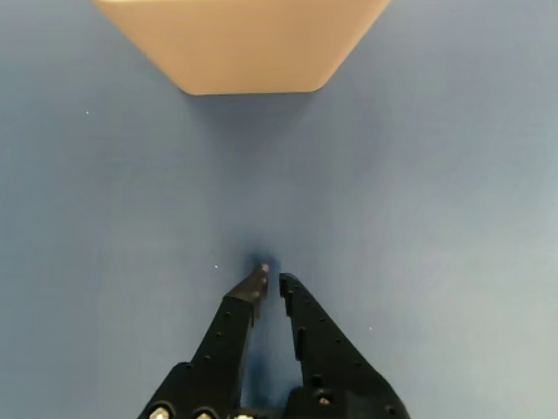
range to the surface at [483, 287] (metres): 0.165
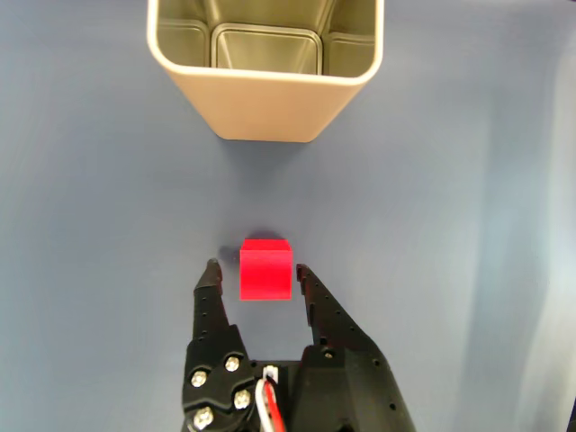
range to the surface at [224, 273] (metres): 0.177
